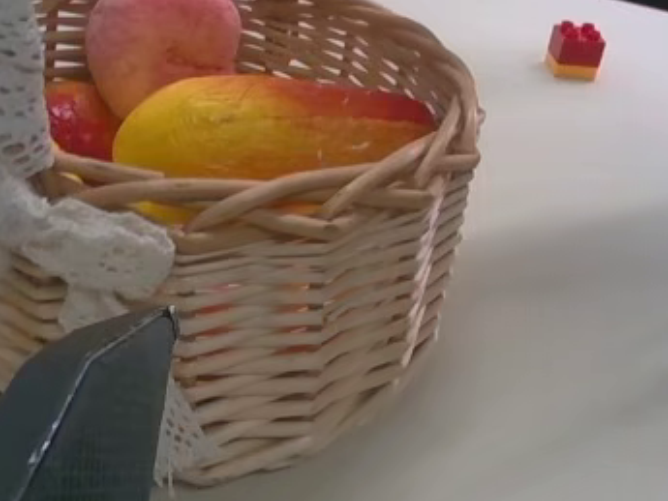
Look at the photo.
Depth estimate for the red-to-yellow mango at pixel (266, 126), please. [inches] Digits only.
9.7
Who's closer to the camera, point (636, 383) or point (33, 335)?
point (33, 335)
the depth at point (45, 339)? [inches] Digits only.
7.5
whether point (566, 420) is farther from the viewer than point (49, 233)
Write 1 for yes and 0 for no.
1
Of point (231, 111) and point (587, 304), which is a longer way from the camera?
point (587, 304)
